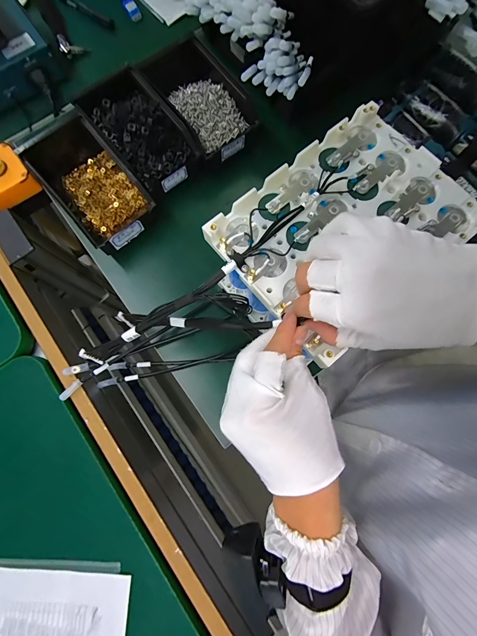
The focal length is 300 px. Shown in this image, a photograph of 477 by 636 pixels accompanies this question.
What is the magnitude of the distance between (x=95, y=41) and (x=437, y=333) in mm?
736

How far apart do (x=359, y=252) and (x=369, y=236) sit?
1.6cm

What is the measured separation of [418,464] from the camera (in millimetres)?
291

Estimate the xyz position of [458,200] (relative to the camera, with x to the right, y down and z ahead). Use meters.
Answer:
(0.224, -0.120, 0.302)

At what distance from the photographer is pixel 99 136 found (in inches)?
16.52

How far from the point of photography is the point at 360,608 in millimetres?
237

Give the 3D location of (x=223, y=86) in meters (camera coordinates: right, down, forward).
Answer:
(-0.023, -0.352, 0.452)

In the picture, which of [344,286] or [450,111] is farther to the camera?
[450,111]

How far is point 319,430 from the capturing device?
21.2 cm

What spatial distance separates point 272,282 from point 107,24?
640mm

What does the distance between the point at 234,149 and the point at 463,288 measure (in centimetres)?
38.6

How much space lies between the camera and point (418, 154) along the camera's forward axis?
1.017 ft

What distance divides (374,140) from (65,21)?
62.0cm

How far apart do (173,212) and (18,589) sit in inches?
19.55

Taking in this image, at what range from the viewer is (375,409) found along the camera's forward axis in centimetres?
37.5

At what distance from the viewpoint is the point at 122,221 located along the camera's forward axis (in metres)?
0.446

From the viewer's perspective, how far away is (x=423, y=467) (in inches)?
11.27

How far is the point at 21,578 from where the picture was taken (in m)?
0.319

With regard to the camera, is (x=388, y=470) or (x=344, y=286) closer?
(x=344, y=286)

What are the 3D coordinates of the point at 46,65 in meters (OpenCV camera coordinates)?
(-0.322, -0.424, 0.499)

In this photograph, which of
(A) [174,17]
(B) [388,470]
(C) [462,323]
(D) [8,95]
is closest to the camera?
(C) [462,323]

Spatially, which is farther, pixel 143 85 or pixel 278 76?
pixel 143 85

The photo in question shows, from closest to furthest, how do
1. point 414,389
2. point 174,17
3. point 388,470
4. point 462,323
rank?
point 462,323 < point 388,470 < point 414,389 < point 174,17
